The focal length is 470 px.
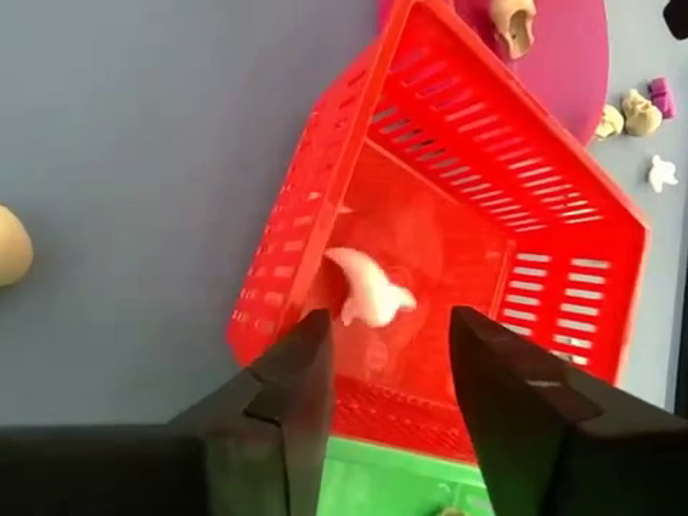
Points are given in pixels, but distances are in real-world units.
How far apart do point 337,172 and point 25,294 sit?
81 millimetres

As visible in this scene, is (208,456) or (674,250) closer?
(208,456)

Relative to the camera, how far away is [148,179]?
130mm

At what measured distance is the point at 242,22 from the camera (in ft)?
0.488

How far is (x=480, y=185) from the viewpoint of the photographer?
19.4 cm

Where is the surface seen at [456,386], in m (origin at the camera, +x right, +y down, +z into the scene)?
(0.024, 0.027, 0.100)

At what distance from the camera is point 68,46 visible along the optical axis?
0.117m

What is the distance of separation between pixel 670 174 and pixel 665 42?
122mm

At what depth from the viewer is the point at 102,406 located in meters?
0.122

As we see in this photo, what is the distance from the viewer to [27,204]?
11.2cm

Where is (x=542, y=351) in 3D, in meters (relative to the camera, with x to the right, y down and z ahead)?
(0.034, 0.016, 0.081)

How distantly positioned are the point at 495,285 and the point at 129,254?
16.5 centimetres

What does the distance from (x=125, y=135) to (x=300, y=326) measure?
7.7 cm

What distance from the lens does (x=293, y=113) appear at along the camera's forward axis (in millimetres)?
160

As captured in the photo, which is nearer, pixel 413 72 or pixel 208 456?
pixel 208 456

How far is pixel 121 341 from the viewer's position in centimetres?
12.5

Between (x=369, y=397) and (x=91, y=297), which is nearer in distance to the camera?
(x=91, y=297)

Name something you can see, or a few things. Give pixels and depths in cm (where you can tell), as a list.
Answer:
- red basket (301,215)
- white trinket (367,293): 16.0 cm
